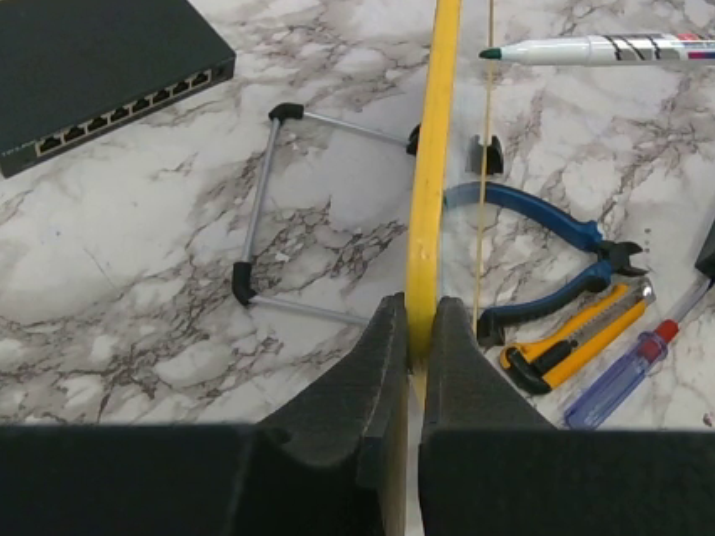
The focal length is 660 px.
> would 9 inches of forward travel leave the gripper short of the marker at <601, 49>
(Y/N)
N
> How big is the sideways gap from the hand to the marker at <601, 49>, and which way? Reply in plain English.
The arm's lateral step to align the jaws with the marker at <601, 49> is 53 millimeters right.
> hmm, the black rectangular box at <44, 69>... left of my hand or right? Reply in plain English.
To bring the tool in line with the black rectangular box at <44, 69>, nudge it left.
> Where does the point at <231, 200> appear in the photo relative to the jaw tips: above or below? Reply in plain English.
The point at <231, 200> appears above the jaw tips in the photo.
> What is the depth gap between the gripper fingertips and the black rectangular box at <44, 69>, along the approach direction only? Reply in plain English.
Projected onto the approach axis, the distance from the fingertips to the black rectangular box at <44, 69> comes to 245 millimeters.
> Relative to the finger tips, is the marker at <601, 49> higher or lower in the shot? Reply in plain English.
In the shot, the marker at <601, 49> appears higher than the finger tips.
